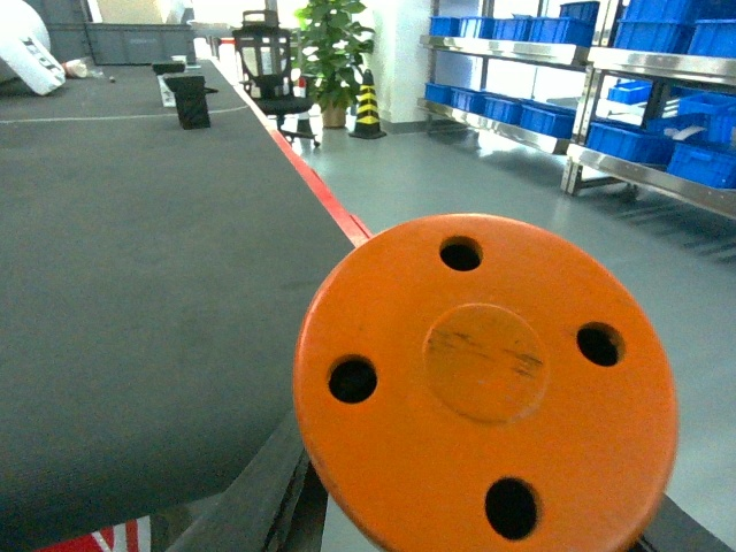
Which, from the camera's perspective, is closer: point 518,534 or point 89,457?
point 518,534

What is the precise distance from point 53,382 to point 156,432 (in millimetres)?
124

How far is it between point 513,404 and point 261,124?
1.380 meters

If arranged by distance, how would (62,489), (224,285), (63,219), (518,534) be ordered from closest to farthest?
(518,534)
(62,489)
(224,285)
(63,219)

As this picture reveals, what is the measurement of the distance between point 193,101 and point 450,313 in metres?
1.355

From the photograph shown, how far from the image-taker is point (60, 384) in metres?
0.405

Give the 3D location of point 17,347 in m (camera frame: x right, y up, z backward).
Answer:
(-0.347, -0.059, -0.445)

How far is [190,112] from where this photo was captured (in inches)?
48.94

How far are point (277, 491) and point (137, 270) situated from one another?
58.9 cm

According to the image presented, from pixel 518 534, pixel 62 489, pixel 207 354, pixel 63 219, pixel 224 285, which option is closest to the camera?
pixel 518 534

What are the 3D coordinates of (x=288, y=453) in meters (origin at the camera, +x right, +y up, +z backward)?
(-0.015, -0.028, -0.077)

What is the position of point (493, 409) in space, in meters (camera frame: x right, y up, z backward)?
(0.019, -0.020, -0.073)

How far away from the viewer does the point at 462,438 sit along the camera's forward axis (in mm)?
73

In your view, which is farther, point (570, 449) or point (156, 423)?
point (156, 423)

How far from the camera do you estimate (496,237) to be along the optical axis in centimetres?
8.0

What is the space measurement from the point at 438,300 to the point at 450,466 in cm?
2.6

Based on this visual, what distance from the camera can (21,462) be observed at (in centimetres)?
34.0

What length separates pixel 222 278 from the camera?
1.868ft

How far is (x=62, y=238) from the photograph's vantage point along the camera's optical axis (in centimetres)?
66.2

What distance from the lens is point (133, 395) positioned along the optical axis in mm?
397

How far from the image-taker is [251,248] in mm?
644

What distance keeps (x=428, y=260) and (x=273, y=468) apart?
0.141 ft

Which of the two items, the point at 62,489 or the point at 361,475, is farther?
the point at 62,489
